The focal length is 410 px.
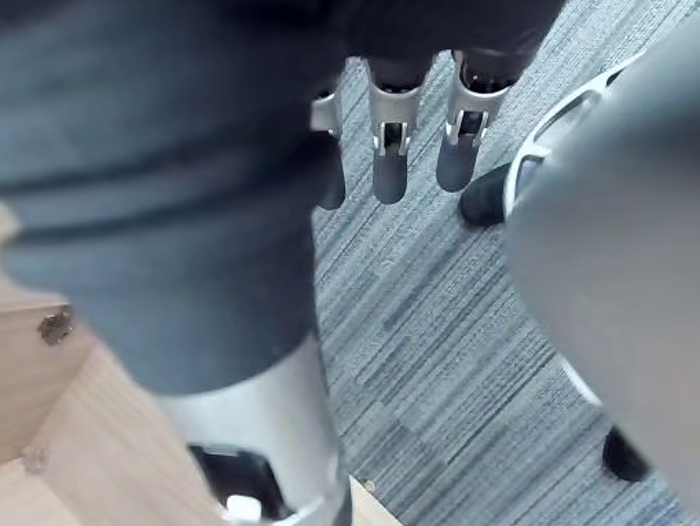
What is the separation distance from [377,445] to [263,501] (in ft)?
1.962

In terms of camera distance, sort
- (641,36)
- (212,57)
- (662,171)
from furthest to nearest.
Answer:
(641,36) > (662,171) > (212,57)

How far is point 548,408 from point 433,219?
293 mm

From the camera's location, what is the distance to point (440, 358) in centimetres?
57.7

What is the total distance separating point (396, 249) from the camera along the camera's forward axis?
591 mm

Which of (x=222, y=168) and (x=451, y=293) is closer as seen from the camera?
(x=222, y=168)

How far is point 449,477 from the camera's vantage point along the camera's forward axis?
1.883ft

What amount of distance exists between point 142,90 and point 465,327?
22.60 inches

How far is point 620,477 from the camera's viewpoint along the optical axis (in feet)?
1.708

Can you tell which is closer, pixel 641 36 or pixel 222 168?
pixel 222 168

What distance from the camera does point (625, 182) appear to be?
0.115 meters

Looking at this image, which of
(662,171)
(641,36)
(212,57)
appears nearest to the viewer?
(212,57)

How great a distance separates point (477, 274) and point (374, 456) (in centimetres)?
30.4

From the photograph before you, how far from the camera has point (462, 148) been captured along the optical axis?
6.34 inches

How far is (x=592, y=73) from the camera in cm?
53.3

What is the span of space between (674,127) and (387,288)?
49.4 cm

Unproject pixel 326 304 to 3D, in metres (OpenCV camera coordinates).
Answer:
(-0.036, 0.063, 0.618)

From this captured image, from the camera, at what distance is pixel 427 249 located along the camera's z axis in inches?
22.85

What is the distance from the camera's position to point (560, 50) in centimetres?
54.1

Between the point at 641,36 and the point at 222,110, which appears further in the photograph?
the point at 641,36

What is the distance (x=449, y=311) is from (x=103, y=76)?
0.571 meters

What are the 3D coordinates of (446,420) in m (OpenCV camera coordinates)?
(0.135, 0.222, 0.575)

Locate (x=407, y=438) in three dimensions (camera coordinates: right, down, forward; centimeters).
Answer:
(8.3, 25.3, 58.8)
